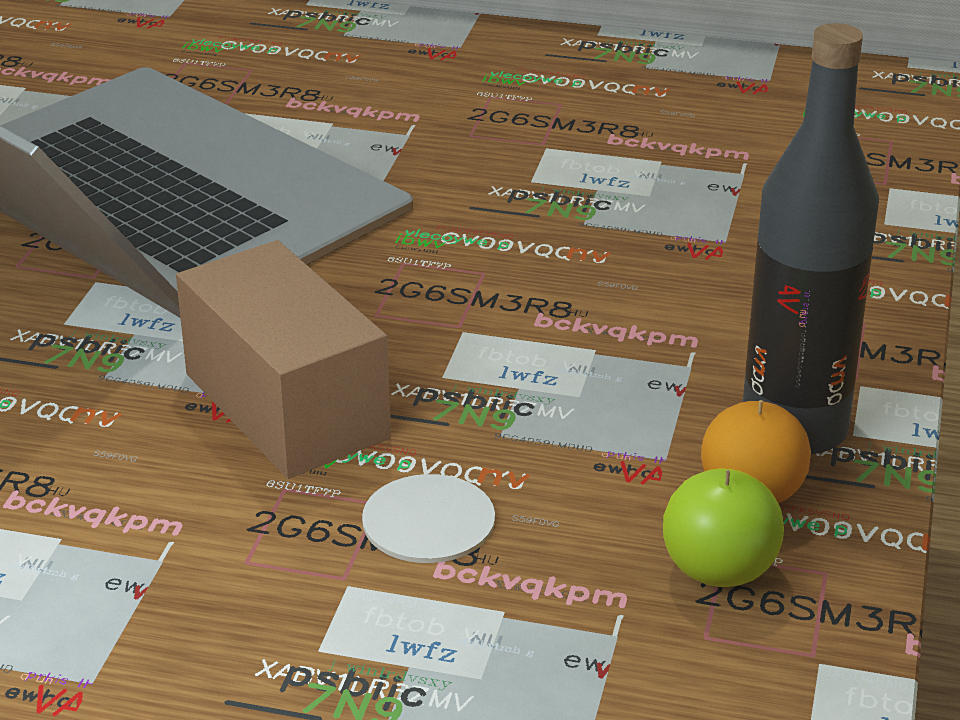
(1) how far the box seen at (285, 357) from the laptop seen at (177, 183)
A: 1.3 feet
B: 2.6 feet
Solution: A
(2) how far the coaster seen at (428, 518) from the bottle seen at (815, 254)
A: 1.0 feet
B: 3.3 feet
C: 1.8 feet
Solution: A
(3) how far point (681, 377) from point (829, 675)
A: 0.5 feet
B: 1.0 feet
Solution: B
(4) how far point (792, 213) from point (654, 609)
A: 0.4 feet
B: 0.9 feet
Solution: B
(5) how far point (745, 307) from point (230, 169)
A: 1.5 feet
B: 0.9 feet
Solution: A
